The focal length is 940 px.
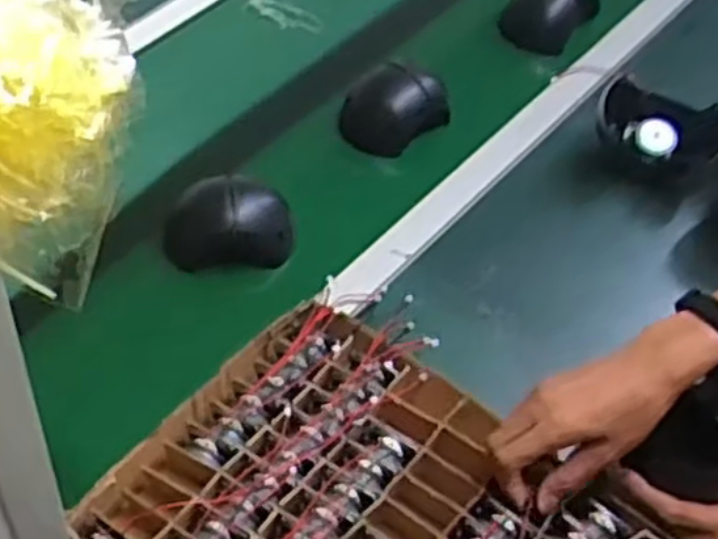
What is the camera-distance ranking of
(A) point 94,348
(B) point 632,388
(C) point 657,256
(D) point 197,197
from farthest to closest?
1. (C) point 657,256
2. (D) point 197,197
3. (A) point 94,348
4. (B) point 632,388

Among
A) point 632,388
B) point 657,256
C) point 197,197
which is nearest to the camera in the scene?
point 632,388

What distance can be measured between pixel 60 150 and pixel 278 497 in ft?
1.593

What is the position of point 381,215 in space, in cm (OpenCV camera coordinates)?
(2.4, -6.0, 110.4)

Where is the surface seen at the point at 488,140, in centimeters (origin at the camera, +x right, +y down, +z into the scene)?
(14.4, -14.5, 113.1)

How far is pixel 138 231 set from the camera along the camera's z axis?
0.962 metres

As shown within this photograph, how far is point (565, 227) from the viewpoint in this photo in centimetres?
102.4

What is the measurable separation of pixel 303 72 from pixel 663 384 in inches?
24.81

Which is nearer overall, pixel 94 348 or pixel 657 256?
pixel 94 348

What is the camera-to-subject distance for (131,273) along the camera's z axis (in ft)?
2.968

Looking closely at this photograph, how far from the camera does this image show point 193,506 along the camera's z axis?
0.707 metres

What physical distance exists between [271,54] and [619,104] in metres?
0.408

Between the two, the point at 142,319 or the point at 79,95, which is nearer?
the point at 79,95

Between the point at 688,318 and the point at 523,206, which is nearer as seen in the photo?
the point at 688,318

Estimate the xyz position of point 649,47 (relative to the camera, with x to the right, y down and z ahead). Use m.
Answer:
(0.365, -0.280, 1.307)

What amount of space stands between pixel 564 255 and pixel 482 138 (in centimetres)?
20.4

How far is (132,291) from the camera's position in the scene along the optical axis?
2.910 feet

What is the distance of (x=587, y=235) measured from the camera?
1025mm

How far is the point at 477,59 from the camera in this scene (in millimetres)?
1250

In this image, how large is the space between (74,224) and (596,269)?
30.59 inches

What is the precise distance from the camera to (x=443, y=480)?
77.4 cm

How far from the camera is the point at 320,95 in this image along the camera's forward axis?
116.5cm

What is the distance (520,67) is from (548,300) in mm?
386
